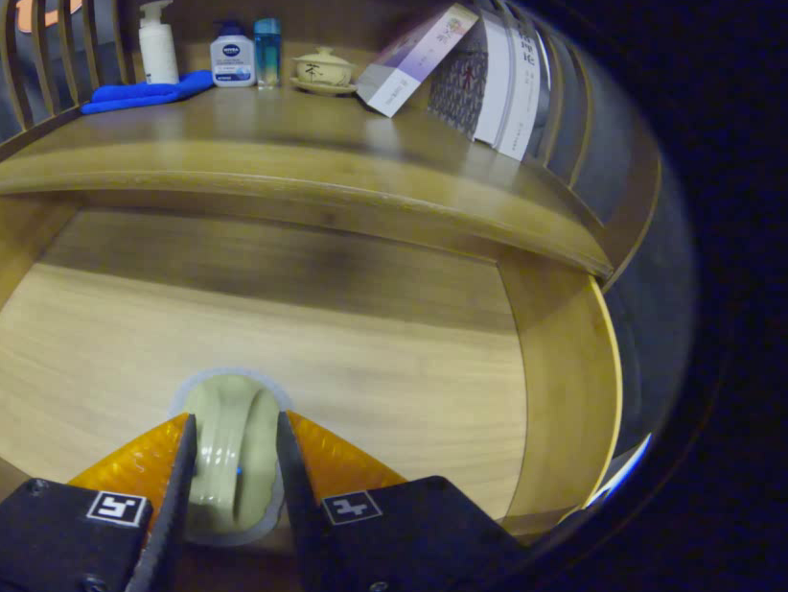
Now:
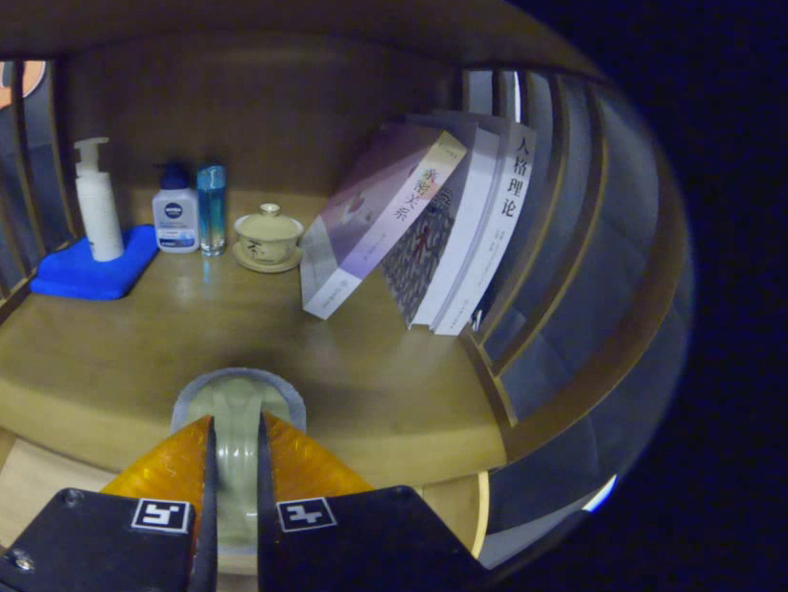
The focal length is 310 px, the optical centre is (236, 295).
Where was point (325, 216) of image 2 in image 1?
[376, 61]
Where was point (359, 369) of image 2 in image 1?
[435, 148]
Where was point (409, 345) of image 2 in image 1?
[477, 155]
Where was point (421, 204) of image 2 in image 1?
[456, 36]
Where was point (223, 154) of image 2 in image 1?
[278, 14]
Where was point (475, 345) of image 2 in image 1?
[540, 168]
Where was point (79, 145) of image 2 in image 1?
[143, 7]
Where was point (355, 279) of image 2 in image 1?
[413, 80]
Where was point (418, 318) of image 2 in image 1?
[479, 132]
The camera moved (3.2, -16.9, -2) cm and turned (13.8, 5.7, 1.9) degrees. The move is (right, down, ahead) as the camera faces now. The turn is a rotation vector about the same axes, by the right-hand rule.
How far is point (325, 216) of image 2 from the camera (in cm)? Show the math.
Match in image 1: (376, 61)
Lens distortion: too large to triangulate
Estimated depth ~ 36.0 cm
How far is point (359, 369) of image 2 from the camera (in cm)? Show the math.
Match in image 1: (435, 148)
Lens distortion: too large to triangulate
Estimated depth ~ 24.9 cm
